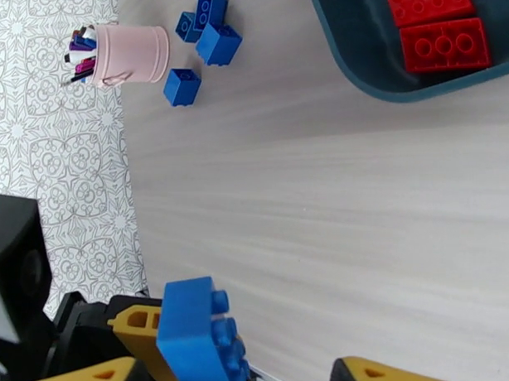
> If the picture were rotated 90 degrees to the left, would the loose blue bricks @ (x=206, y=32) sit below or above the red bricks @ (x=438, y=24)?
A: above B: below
B
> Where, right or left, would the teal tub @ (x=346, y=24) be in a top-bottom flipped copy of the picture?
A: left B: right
B
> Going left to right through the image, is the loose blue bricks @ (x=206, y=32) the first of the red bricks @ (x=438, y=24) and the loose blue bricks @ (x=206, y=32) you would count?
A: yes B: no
A
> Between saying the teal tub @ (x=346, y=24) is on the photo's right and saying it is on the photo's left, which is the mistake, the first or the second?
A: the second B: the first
A
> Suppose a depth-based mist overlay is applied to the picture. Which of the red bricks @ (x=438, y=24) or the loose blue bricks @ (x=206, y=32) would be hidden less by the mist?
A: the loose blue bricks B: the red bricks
B
